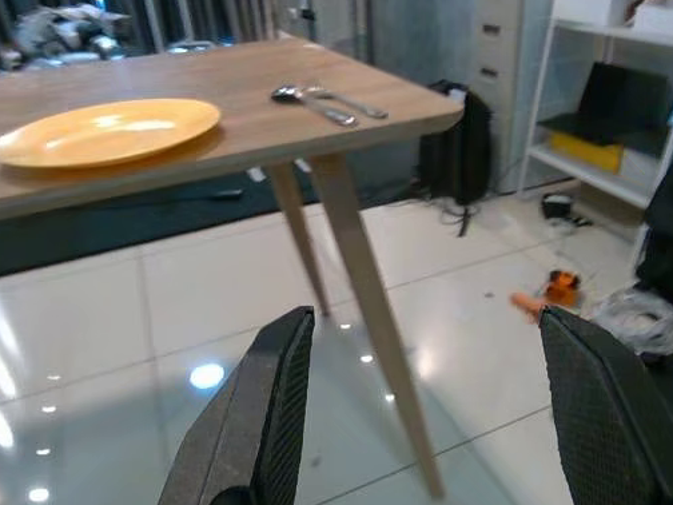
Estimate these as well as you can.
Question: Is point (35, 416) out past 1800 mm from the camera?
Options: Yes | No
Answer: No

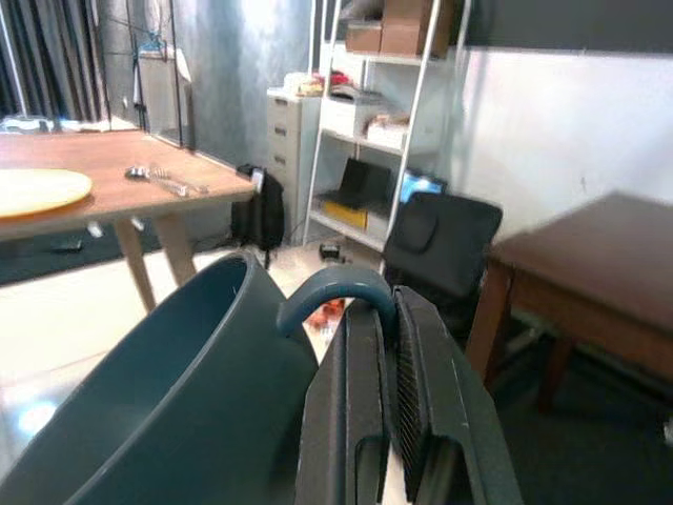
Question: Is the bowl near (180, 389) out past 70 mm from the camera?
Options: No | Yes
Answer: Yes

